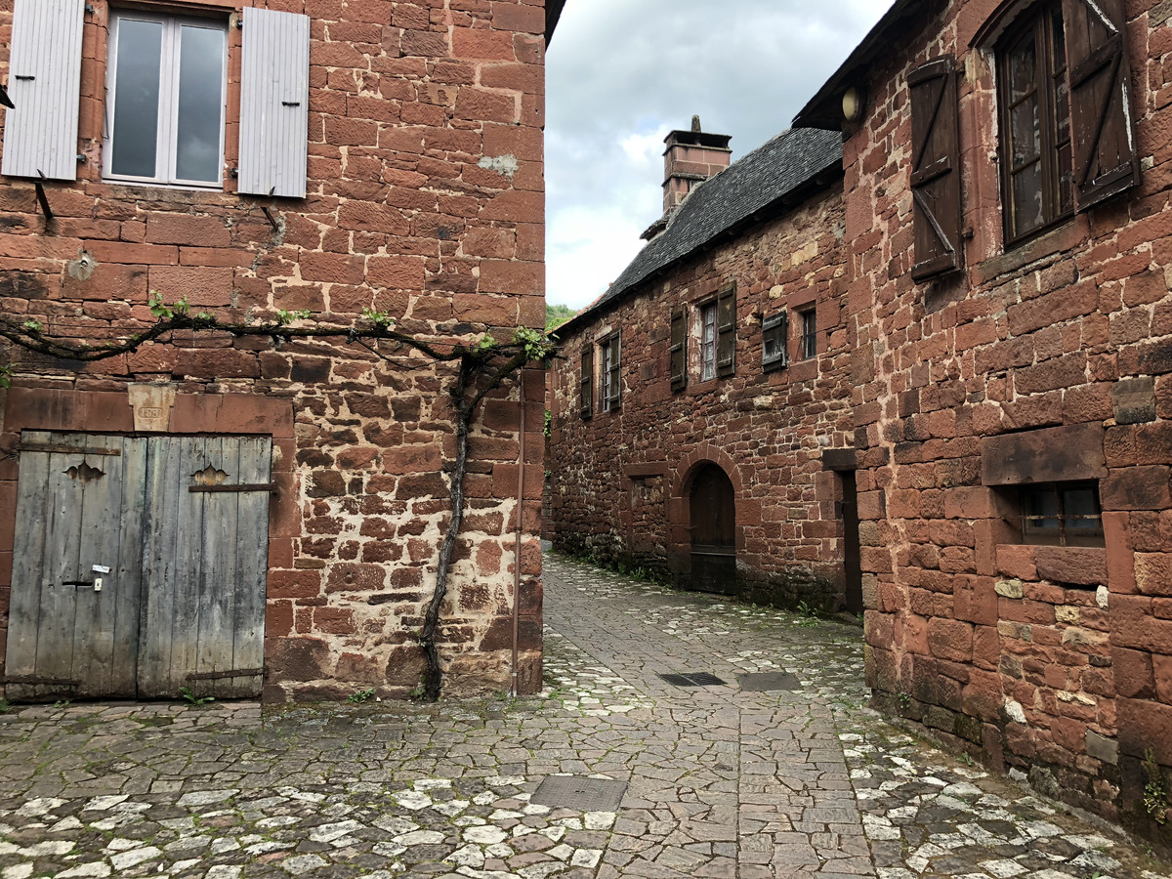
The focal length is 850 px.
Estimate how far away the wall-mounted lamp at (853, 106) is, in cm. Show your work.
Edge pixels: (850, 87), (854, 120)
Physical span ~ 25.7 cm
Span in pixels = sqrt((854 - 850)**2 + (120 - 87)**2) = 33 px
Distance = focal length * physical span / span in pixels = 850 * 25.7 / 33 = 662.0 cm
